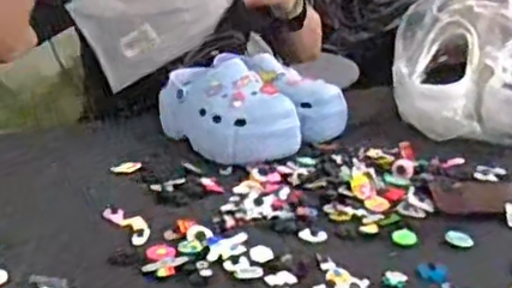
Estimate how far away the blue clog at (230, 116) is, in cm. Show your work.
Opposite edges: (158, 109), (296, 109)
Real span ≈ 19.3 cm
Span in the image = 296 - 158 = 138 px
Focal length ≈ 740 px
Depth = focal length · real span / span in the image = 740 · 19.3 / 138 = 103.5 cm
